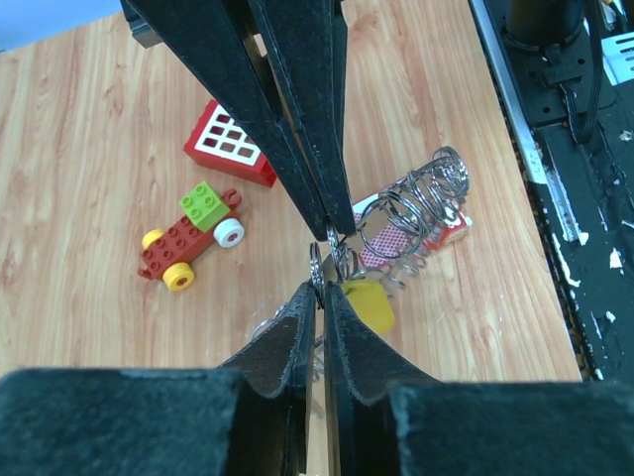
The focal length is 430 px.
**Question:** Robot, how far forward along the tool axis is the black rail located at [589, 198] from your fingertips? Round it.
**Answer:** 6in along the approach axis.

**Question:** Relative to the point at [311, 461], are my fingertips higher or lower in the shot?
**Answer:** In the shot, the fingertips appear higher than the point at [311, 461].

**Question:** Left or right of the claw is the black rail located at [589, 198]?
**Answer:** Pretty sure it's right.

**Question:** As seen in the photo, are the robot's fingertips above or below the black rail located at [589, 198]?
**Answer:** The robot's fingertips appear below the black rail located at [589, 198] in the photo.

